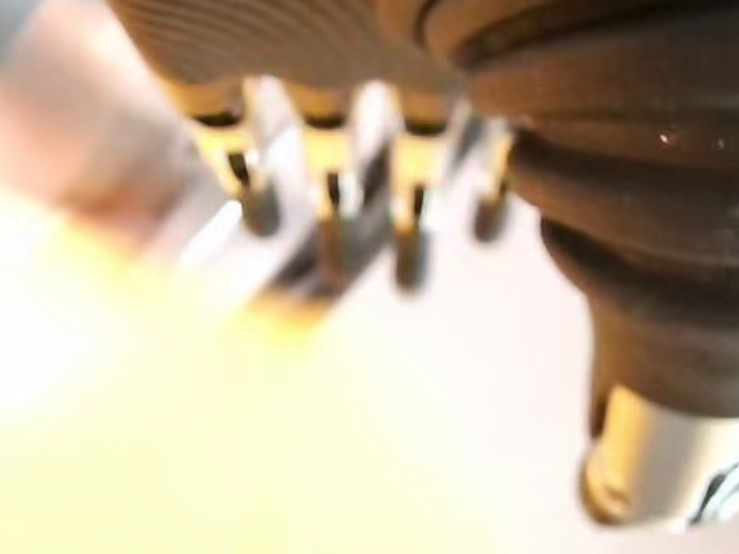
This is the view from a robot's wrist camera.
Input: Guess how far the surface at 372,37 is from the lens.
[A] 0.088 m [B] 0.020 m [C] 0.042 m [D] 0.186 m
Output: A
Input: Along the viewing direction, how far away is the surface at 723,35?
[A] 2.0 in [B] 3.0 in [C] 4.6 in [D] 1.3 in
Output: A
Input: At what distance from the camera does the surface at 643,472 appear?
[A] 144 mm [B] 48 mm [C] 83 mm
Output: C
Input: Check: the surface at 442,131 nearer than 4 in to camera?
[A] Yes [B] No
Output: B
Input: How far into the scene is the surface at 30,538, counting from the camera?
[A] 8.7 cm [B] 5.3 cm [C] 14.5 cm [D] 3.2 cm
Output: C
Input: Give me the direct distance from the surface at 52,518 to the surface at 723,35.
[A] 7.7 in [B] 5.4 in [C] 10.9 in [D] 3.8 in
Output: A
